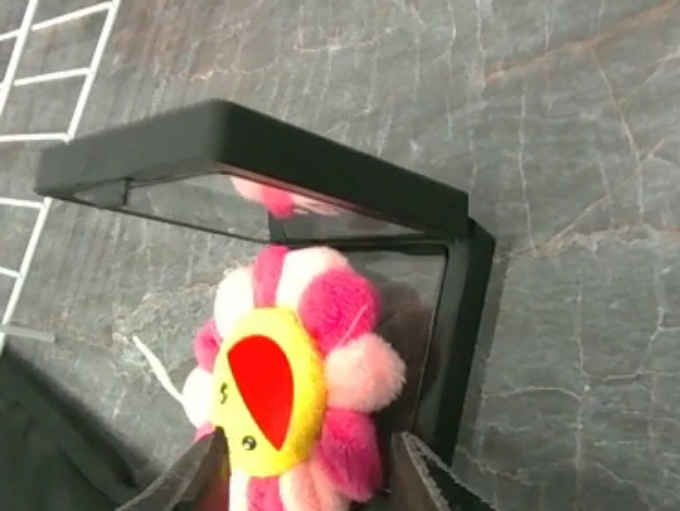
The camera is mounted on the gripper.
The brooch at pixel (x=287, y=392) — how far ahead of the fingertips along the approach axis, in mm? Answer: 16mm in the pointing direction.
